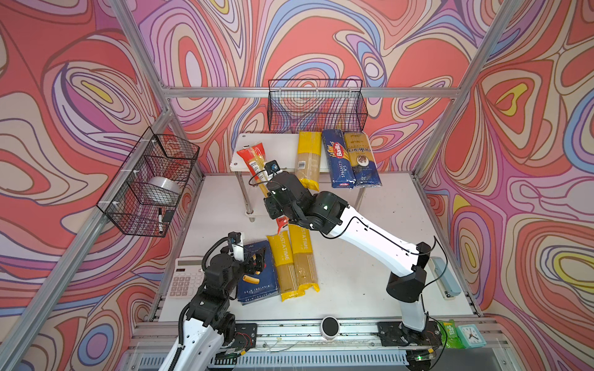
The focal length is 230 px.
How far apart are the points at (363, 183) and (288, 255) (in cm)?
42.4
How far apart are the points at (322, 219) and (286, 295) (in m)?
0.479
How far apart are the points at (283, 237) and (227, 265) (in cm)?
38.9
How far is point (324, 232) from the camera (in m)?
0.496
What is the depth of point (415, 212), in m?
1.088
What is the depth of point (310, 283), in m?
0.832
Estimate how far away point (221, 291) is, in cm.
58.2
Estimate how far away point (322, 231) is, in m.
0.501
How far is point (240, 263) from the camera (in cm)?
68.4
